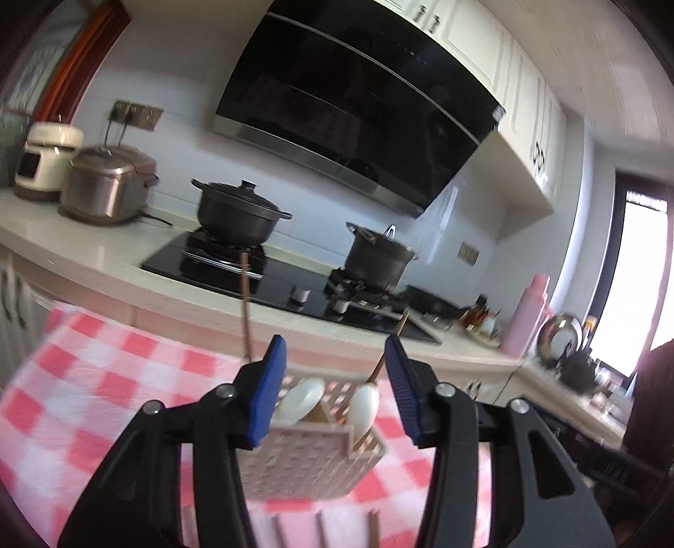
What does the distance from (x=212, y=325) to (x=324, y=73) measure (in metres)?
0.759

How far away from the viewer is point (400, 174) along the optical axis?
0.915 meters

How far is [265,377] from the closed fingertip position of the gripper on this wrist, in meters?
0.048

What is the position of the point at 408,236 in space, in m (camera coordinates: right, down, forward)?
(0.345, -0.194, 1.193)

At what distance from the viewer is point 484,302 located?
1.098 meters

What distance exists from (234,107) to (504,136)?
1.017m

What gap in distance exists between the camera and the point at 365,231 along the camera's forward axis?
2.495 feet

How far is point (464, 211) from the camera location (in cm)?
127.2

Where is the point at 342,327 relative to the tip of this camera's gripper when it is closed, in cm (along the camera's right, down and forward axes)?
(1.4, 7.3, 42.7)

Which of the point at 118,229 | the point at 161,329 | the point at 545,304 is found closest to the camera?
the point at 161,329

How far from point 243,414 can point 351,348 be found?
1.467 ft

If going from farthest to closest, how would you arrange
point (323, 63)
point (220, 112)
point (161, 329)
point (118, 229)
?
point (220, 112)
point (323, 63)
point (118, 229)
point (161, 329)

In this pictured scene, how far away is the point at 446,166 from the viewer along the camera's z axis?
892 millimetres

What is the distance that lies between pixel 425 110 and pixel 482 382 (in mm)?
1009

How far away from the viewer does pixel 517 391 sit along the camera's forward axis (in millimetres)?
869

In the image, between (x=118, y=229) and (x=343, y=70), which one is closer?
(x=118, y=229)

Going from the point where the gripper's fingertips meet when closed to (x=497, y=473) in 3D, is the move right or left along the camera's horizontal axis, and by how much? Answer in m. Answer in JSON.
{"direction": "right", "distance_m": 0.052}

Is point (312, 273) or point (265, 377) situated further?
point (312, 273)

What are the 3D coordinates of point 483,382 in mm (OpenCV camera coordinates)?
(569, 405, 827)

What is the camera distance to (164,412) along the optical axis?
65 millimetres

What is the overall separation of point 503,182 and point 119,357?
1693 millimetres

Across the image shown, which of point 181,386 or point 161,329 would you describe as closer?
point 181,386

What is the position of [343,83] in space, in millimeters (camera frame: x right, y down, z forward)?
(25, -608, 649)

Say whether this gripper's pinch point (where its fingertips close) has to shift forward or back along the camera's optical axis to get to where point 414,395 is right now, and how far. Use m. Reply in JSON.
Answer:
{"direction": "back", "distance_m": 0.050}

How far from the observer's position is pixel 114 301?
33.1 cm

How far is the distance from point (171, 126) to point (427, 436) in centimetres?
109.4

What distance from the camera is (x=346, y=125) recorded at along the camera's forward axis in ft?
2.498
